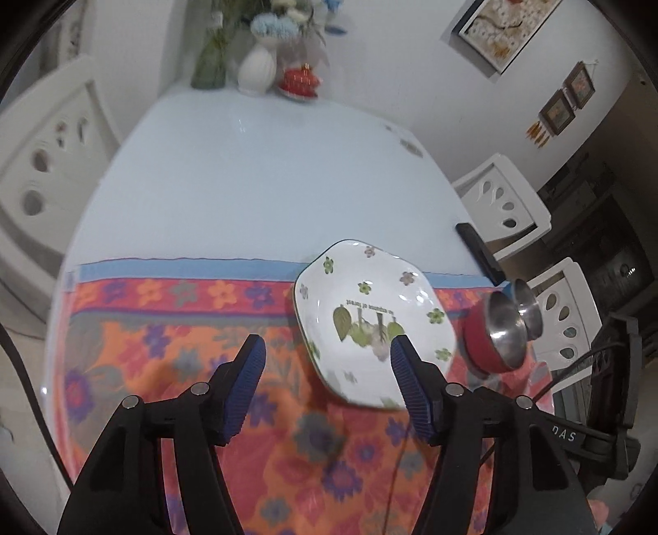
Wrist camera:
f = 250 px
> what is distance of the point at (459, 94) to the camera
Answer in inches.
24.7
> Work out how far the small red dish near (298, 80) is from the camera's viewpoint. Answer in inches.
19.2
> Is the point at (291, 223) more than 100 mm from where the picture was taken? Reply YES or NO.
YES
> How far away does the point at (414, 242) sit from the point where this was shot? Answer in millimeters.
394
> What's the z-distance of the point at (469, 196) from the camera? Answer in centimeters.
80.0
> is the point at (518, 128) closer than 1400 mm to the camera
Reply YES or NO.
YES
